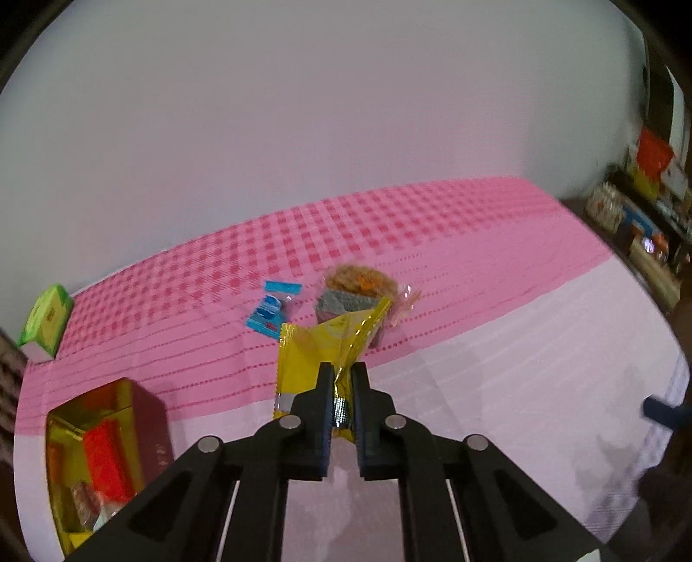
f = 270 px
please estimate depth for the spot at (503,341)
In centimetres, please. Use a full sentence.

From the lens, the spot at (503,341) is about 21.8 centimetres away.

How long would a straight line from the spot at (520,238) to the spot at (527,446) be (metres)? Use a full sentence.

The vector from the spot at (520,238) to the spot at (527,446) has a length of 0.290 metres.

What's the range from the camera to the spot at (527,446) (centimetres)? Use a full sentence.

From where the picture was taken, the spot at (527,446) is about 15.0 centimetres away.

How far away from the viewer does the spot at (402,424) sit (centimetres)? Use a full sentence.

The camera is separated from the spot at (402,424) by 7.1 centimetres.

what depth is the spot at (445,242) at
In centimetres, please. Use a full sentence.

From the lens, the spot at (445,242) is about 31.8 centimetres away.

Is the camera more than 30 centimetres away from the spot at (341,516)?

No

